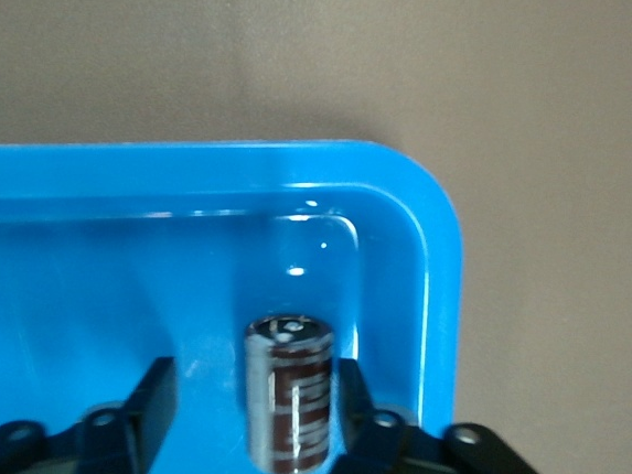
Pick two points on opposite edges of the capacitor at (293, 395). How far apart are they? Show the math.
True span ≈ 2.7 cm
Edges: (247, 395), (330, 395)
Span in pixels = 330 - 247 = 83 px
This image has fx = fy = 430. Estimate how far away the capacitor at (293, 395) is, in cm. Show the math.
Distance from the camera = focal length · true span / span in pixels = 430 · 2.7 / 83 = 14.0 cm
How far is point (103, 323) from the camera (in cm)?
15.2
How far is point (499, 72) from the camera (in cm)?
15.4
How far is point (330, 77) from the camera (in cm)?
14.8
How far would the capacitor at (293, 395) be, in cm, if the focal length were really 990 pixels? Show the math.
Distance from the camera = focal length · true span / span in pixels = 990 · 2.7 / 83 = 32.2 cm
